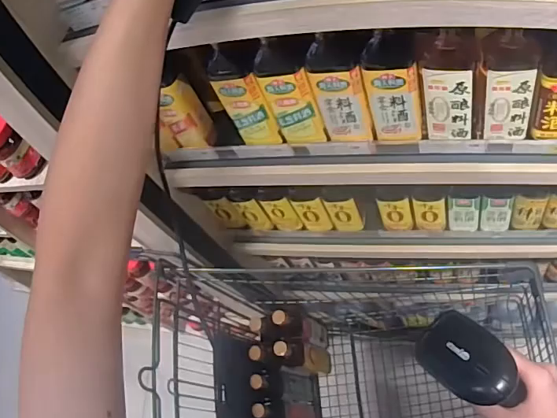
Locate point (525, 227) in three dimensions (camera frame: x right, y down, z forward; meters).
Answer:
(0.454, 0.035, 0.815)

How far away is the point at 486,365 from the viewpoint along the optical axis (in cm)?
37.8

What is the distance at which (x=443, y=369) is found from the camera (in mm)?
400

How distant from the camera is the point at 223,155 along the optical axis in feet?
2.50

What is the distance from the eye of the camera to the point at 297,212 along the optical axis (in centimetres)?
92.1

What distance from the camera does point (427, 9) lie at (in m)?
0.41

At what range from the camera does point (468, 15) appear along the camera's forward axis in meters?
0.39

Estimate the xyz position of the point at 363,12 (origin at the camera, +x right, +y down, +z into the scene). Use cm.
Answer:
(7.3, -18.8, 43.5)

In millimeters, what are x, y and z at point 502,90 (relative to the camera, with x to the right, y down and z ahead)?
(258, -143, 517)

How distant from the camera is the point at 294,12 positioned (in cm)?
46.1

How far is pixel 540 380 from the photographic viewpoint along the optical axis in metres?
0.37

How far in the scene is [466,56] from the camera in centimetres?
50.1

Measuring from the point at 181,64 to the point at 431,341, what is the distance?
0.49 metres
